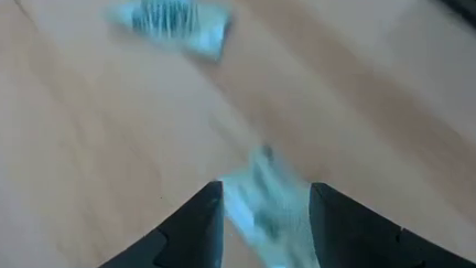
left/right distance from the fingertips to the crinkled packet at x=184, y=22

35 mm to the left.

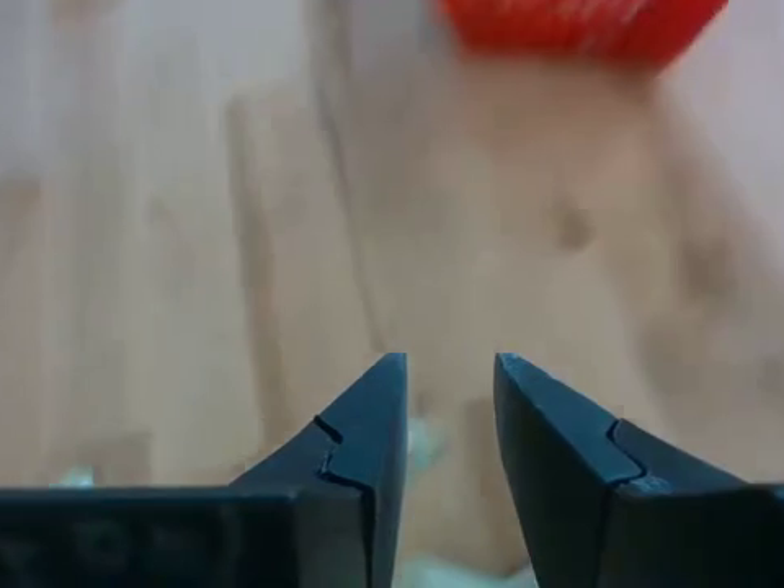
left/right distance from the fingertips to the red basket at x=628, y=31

68 mm to the right.

